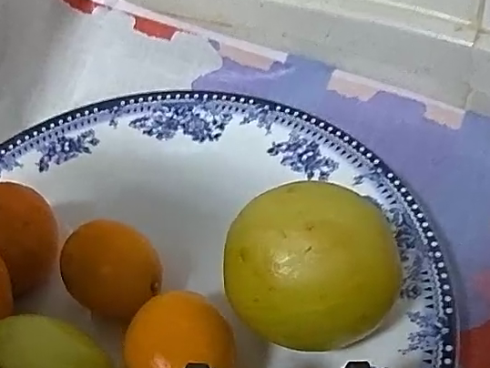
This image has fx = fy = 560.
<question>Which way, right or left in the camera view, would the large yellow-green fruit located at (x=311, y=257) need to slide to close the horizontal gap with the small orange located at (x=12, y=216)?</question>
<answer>left</answer>
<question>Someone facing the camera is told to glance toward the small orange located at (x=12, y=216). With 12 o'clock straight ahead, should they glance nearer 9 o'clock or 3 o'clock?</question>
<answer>3 o'clock</answer>
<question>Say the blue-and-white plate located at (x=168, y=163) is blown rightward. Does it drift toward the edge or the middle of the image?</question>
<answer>the middle</answer>
